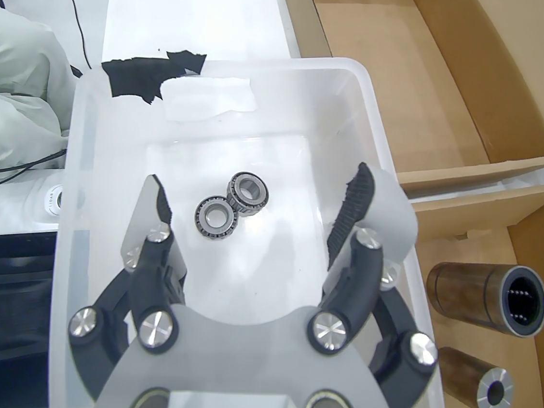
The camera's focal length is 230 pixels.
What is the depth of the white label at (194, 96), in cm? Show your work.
Real size ≈ 6.9 cm
Edges: (163, 102), (250, 88)
Size in the image = √((250 − 163)² + (102 − 88)²) = 88 px
Distance from the camera = focal length × real size ÷ size in the image = 230 × 6.9 ÷ 88 = 18.0 cm
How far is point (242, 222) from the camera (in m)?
0.217
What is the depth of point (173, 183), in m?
0.225
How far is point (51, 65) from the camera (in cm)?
47.5
